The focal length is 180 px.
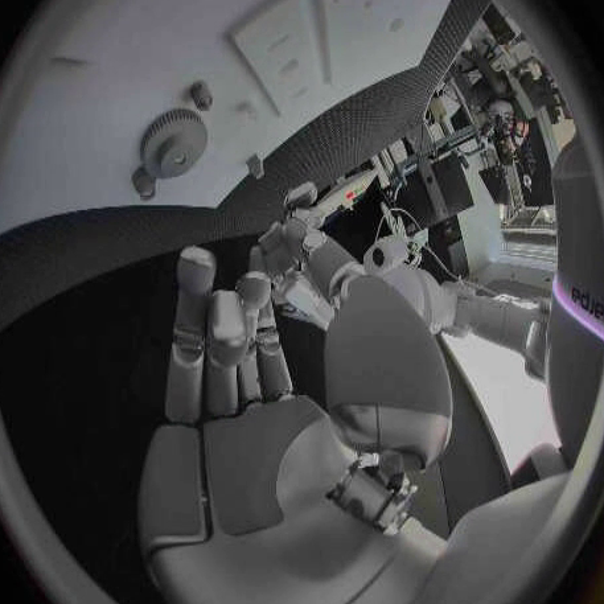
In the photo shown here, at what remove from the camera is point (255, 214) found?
0.444 meters

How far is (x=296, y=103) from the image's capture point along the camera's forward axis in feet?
0.501

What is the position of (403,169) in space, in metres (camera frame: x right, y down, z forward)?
(0.659, -0.669, 0.916)

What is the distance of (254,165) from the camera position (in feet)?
0.683

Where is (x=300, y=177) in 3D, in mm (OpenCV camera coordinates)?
(-1, -238, 388)

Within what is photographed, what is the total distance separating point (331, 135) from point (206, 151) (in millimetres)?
233

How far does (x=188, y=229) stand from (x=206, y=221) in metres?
0.040

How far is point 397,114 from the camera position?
0.279 meters

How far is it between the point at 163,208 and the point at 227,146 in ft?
0.355

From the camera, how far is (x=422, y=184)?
0.900 meters

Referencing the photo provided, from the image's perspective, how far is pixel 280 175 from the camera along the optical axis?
323mm

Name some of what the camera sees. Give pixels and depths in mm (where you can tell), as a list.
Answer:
- board (279, 53)
- grey gear (173, 142): 93 mm

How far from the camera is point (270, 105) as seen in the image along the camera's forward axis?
0.456 feet

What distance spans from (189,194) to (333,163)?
1.211 feet

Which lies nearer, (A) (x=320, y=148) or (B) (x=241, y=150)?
(B) (x=241, y=150)

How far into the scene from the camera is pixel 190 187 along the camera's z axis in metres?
0.178

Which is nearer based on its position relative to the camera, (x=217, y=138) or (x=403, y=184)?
(x=217, y=138)

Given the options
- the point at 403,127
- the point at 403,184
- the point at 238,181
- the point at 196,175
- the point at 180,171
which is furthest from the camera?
the point at 403,184
